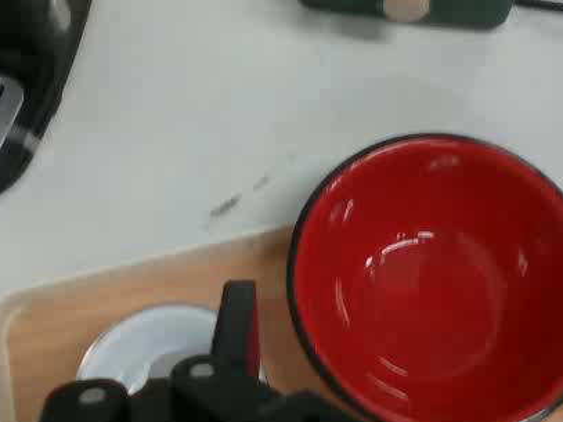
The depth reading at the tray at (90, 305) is 0.469 meters.
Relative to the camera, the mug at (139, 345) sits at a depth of 0.433 meters.
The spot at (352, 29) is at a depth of 0.533 meters.
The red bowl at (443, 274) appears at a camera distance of 0.458 meters.
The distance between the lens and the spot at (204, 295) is 0.472 meters.
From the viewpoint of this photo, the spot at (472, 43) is 0.530 meters away.
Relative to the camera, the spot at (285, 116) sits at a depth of 0.511 meters.
